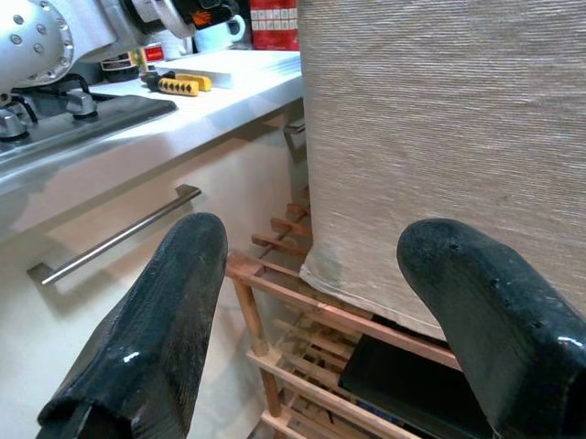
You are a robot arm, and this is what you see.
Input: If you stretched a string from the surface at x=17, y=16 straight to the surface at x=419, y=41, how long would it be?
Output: 9.2 in
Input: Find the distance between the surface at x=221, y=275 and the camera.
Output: 3.8 in
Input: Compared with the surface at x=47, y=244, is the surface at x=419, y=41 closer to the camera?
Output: yes
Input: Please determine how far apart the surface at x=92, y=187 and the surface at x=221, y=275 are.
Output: 12.8 in
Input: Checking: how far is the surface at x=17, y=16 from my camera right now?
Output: 8.4 in
